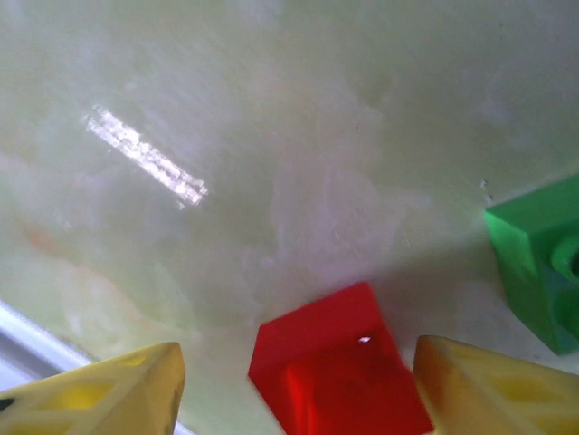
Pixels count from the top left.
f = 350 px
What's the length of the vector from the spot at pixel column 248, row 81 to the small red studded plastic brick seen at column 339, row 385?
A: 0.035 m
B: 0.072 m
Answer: B
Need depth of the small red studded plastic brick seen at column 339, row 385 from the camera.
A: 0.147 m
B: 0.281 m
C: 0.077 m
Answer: C
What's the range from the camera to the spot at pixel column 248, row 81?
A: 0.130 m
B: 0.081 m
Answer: B
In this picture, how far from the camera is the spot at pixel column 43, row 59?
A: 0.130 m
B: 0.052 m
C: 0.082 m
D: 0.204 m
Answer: C
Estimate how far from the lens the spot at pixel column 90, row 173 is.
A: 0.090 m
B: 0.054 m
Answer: A
